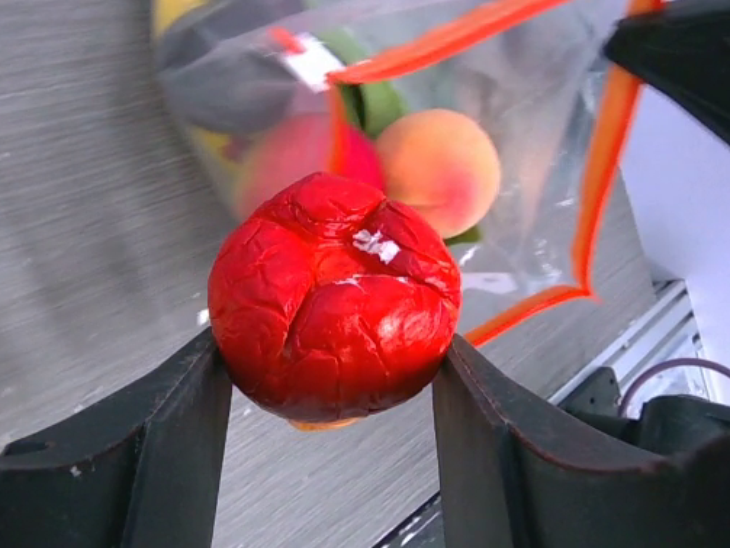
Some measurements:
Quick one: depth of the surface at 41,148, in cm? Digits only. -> 28.1
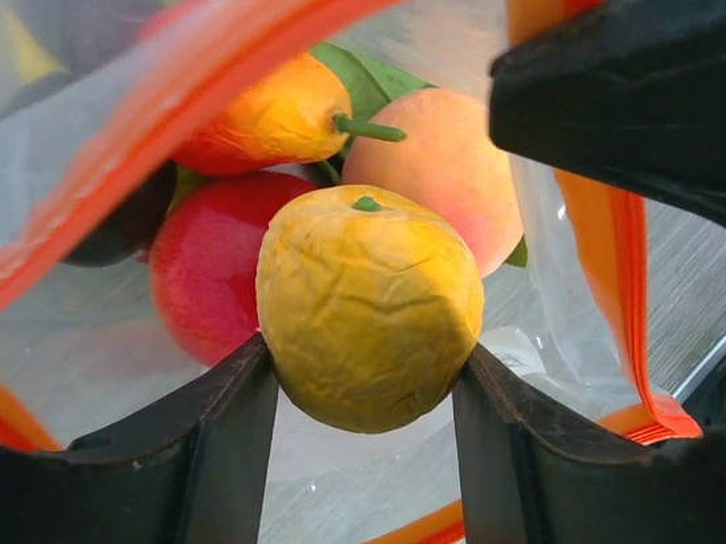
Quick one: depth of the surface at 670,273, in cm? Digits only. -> 35.1
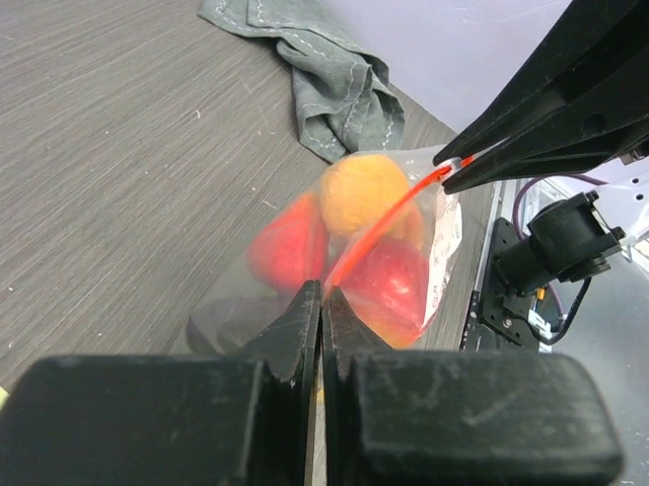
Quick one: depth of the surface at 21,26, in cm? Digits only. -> 40.8
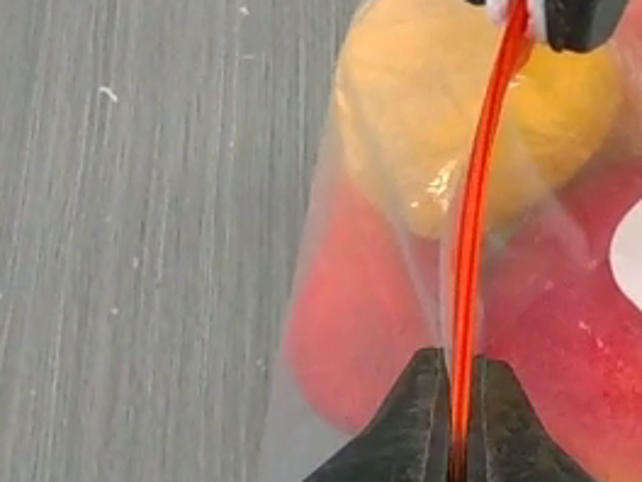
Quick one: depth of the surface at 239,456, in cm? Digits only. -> 36.6
